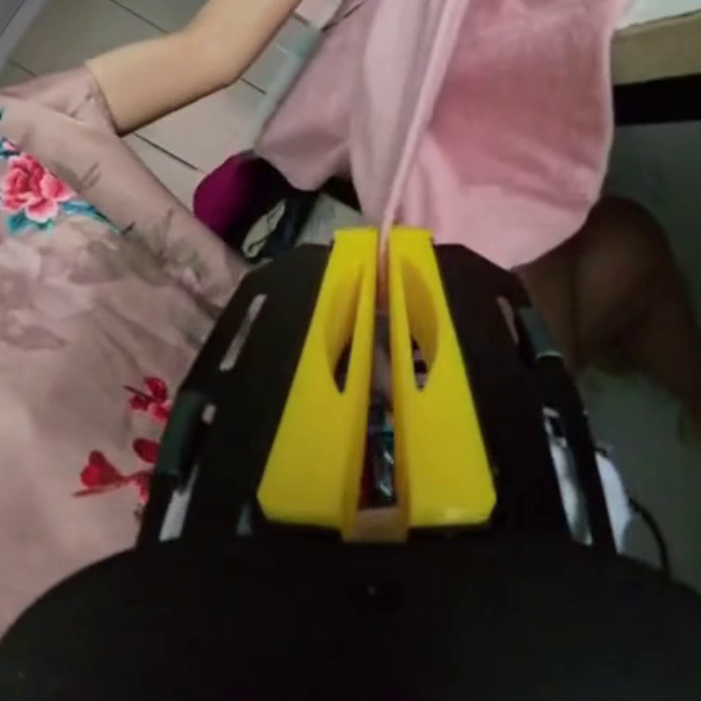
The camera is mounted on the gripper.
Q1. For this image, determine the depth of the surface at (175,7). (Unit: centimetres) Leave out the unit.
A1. 276.3

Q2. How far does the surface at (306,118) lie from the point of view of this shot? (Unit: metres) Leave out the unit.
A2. 0.491

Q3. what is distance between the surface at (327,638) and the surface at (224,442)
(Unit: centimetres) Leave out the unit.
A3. 3.5

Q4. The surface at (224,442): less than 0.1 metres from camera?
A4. Yes.

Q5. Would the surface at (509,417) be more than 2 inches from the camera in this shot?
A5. Yes.

